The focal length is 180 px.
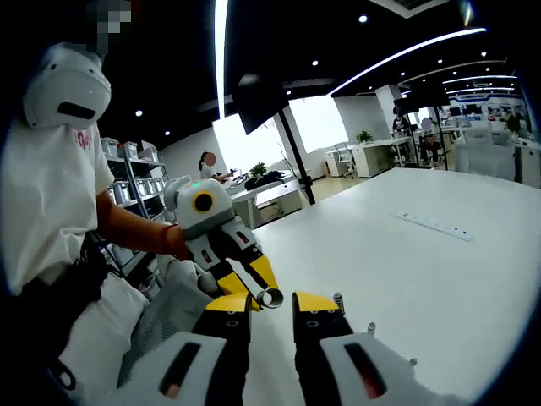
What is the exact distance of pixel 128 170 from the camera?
161.6 centimetres

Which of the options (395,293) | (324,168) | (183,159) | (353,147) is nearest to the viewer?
(395,293)

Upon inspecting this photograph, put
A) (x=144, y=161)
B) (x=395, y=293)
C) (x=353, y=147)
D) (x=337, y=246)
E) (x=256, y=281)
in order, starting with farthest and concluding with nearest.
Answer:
(x=353, y=147)
(x=144, y=161)
(x=337, y=246)
(x=395, y=293)
(x=256, y=281)

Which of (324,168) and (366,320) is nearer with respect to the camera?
(366,320)

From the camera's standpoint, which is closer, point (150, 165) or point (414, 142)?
point (150, 165)

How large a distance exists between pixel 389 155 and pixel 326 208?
3935 mm

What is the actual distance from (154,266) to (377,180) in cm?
238.0

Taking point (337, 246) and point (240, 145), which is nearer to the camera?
point (337, 246)

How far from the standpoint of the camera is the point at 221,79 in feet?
7.003

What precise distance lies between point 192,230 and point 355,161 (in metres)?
4.301

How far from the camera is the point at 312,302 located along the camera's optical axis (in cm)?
9.2

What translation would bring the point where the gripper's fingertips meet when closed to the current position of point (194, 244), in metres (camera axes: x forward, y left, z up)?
(0.087, 0.106, 0.017)

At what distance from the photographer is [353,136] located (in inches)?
198.76

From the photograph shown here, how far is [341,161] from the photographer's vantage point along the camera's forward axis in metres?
4.272

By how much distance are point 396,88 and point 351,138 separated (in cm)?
256.6

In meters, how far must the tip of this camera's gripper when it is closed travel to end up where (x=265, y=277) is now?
0.047

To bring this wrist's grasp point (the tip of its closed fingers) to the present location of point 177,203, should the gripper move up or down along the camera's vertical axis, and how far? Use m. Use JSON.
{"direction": "up", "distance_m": 0.070}

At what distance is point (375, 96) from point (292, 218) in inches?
274.76

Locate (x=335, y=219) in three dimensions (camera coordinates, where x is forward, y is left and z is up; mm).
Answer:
(657, -237, -36)

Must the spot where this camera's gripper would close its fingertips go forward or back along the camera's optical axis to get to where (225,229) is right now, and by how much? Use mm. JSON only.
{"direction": "forward", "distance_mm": 108}

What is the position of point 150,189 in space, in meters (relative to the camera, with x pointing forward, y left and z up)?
(2.136, 1.799, 0.306)

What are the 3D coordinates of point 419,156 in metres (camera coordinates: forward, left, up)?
(3.094, -3.540, 1.287)

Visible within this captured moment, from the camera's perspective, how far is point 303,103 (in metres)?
4.650

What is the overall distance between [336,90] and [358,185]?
16.969 ft

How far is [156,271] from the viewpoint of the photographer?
66.33 inches

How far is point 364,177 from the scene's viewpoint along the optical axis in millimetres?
3826

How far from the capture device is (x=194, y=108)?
11.235ft
